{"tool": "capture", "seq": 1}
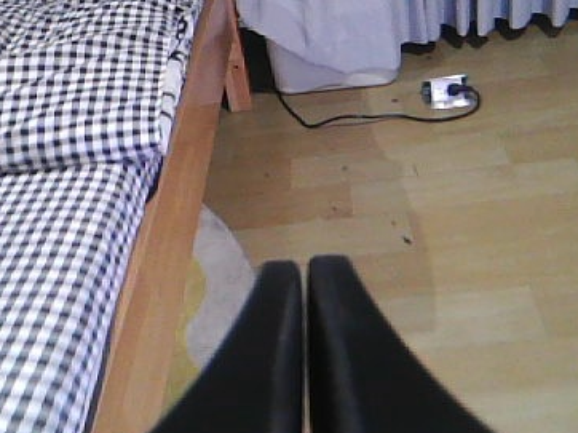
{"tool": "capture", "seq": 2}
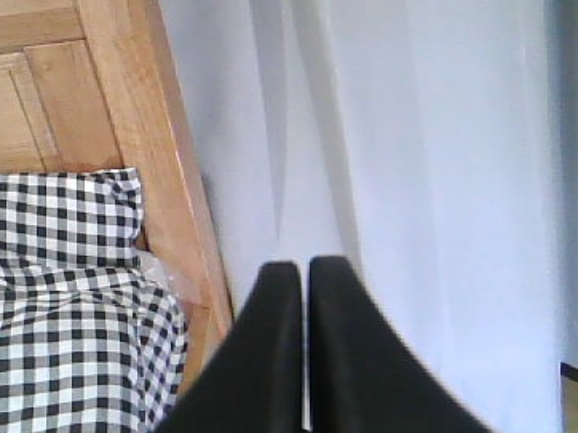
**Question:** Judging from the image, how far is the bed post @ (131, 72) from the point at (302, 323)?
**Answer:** Roughly 0.70 m.

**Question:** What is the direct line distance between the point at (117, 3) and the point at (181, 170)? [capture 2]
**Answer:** Close to 0.19 m.

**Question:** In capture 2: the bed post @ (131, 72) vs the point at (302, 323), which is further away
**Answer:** the bed post @ (131, 72)

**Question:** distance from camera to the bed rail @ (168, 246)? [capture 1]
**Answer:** Depth: 1.13 m.

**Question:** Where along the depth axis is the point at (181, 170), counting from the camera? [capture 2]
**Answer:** Looks like 0.84 m.

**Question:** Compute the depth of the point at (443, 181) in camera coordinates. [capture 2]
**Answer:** The camera is 0.93 m from the point at (443, 181).

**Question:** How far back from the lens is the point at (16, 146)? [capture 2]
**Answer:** The camera is 0.84 m from the point at (16, 146).

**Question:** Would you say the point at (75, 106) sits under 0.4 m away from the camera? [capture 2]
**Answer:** no

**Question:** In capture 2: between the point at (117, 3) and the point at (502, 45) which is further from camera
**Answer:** The point at (502, 45), it's more distant.

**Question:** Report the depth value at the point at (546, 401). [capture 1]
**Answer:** Looks like 1.24 m.

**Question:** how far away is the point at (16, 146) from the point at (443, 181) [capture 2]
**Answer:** Approximately 0.48 m.

